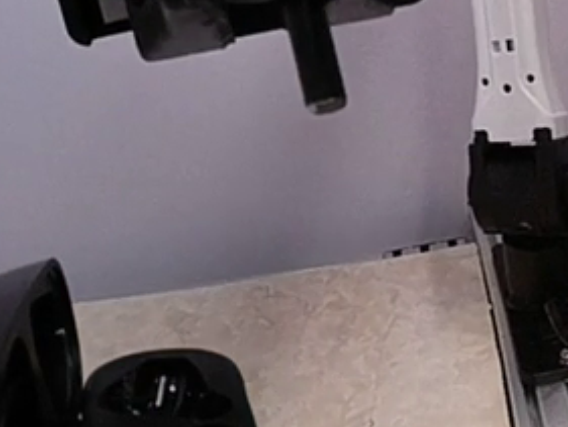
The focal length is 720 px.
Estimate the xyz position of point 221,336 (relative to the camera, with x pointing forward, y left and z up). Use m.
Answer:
(0.650, 0.056, -0.113)

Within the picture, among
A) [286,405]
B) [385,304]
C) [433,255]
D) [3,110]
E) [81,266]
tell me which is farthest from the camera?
[81,266]

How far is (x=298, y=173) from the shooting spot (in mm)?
777

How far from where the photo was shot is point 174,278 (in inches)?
33.57

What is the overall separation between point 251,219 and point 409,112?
214mm

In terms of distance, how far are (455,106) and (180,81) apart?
0.960 feet

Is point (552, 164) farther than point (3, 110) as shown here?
No

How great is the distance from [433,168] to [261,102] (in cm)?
19.7

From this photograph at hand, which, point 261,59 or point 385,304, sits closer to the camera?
point 385,304

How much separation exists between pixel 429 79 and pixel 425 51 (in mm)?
30

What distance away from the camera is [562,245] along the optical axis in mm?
513

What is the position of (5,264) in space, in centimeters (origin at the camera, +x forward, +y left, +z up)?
(88.3, 36.2, -7.0)

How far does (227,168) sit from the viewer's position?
786 millimetres

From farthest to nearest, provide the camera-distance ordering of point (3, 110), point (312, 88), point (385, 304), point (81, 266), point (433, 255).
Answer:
point (81, 266), point (3, 110), point (433, 255), point (385, 304), point (312, 88)

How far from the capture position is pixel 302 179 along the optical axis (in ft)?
2.556

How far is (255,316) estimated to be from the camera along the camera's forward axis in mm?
672

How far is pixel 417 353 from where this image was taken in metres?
0.558

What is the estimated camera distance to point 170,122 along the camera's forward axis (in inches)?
30.37

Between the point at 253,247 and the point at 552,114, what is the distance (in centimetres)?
42.8

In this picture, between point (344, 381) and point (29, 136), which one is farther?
point (29, 136)

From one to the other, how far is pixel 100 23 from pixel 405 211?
0.643 meters

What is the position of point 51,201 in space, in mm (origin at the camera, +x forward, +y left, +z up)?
(834, 281, 13)

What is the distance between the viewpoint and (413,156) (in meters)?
0.752
